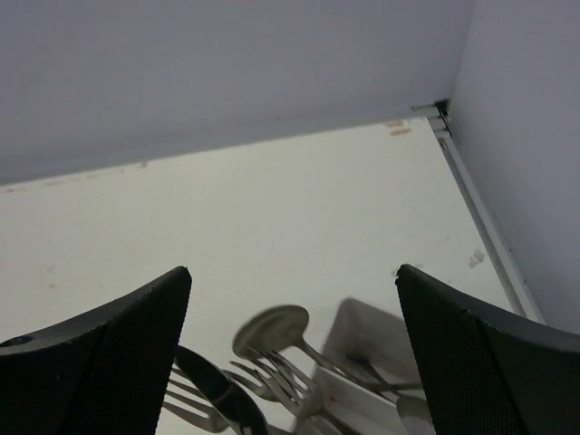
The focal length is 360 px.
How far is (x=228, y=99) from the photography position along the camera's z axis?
0.533 metres

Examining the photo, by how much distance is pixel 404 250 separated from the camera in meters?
0.407

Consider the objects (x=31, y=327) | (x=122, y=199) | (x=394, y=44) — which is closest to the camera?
(x=31, y=327)

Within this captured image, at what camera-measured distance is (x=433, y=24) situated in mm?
463

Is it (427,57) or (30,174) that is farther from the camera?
(30,174)

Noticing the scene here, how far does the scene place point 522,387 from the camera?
0.068 meters

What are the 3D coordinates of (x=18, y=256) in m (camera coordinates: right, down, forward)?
(-0.386, 0.047, 0.488)

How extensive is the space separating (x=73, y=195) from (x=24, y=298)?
171 millimetres

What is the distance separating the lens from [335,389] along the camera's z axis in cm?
24.5

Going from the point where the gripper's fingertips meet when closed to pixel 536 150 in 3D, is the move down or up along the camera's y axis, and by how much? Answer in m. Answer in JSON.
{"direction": "up", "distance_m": 0.092}

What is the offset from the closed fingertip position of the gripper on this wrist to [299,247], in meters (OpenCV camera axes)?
(0.004, 0.012, 0.281)

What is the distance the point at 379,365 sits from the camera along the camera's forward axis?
0.295 m

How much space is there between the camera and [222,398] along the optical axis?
203mm

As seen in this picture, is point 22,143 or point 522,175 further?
point 22,143

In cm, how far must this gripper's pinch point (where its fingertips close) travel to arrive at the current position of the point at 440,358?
6.6

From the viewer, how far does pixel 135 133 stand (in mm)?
570

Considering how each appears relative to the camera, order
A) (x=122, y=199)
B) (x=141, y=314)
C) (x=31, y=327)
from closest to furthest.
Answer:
1. (x=141, y=314)
2. (x=31, y=327)
3. (x=122, y=199)

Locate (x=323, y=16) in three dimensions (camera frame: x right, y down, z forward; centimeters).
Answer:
(3.3, -26.1, 44.8)

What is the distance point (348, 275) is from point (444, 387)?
295 millimetres

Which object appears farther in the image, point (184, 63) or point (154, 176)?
point (154, 176)

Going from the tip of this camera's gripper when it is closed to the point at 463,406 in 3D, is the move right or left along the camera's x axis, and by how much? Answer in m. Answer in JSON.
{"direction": "right", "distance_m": 0.045}

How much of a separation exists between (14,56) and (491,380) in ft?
2.019

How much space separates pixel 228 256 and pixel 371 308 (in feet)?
0.789

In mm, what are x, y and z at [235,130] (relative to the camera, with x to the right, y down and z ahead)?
(-100, -149, 576)

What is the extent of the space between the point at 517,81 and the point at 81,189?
608 millimetres

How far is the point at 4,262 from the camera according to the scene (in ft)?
1.594

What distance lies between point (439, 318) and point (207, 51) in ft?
1.562
